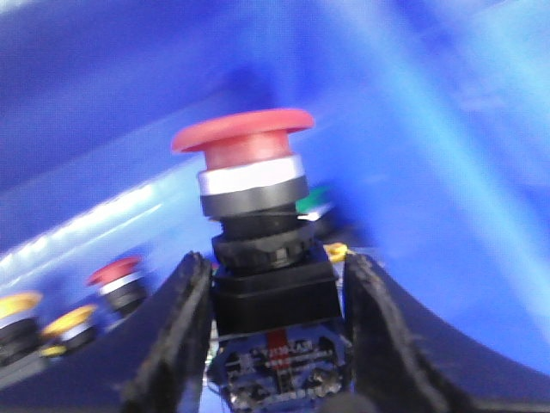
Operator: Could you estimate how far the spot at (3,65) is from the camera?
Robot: 8.9 inches
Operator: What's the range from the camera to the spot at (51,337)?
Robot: 11.0 inches
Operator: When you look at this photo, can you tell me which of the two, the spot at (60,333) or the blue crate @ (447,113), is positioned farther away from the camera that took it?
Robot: the spot at (60,333)
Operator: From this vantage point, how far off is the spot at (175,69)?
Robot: 12.1 inches
